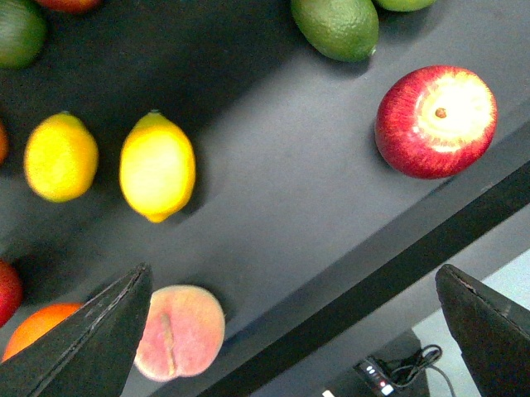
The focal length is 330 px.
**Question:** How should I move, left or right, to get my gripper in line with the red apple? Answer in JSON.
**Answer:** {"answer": "right"}

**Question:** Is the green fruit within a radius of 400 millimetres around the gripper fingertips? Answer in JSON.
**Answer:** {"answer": true}

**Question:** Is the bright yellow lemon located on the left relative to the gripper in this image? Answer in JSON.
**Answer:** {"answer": true}

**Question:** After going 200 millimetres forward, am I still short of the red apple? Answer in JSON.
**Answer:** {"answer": false}

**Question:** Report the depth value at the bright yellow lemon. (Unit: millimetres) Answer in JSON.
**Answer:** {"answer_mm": 276}

